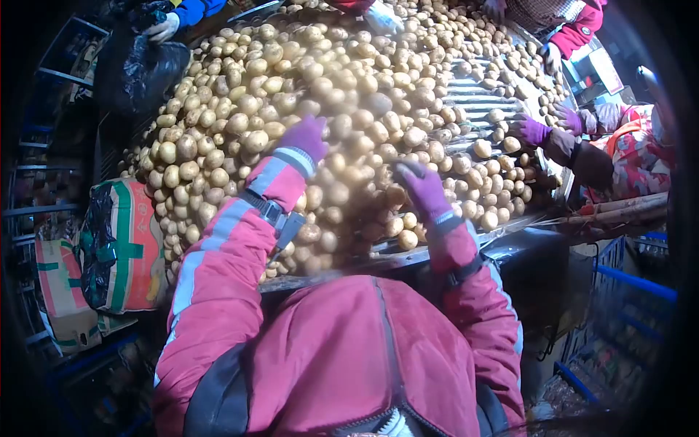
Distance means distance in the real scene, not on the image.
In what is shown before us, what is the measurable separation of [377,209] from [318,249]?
168 mm

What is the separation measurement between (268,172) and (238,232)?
0.345 feet

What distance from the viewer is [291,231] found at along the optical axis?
1.222ft

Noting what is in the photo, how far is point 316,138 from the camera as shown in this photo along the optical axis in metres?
0.427

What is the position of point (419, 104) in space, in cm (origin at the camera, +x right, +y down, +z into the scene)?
(19.9, -30.6, 50.8)

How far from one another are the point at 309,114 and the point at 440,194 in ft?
1.029

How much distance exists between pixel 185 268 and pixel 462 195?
586 mm

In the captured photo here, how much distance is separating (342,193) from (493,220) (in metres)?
0.393

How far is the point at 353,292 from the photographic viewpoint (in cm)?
29.9

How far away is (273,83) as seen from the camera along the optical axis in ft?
1.543

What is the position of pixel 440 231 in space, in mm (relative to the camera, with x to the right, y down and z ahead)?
(160, 16, 349)

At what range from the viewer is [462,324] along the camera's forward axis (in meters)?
0.290

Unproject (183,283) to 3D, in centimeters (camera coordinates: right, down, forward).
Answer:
(-19.3, 7.5, 21.2)

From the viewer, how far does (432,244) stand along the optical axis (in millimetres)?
366

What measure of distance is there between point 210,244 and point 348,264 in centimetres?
34.3

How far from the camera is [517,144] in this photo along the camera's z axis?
0.497 meters

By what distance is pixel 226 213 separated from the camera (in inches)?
11.70

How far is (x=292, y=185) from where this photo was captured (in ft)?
1.187
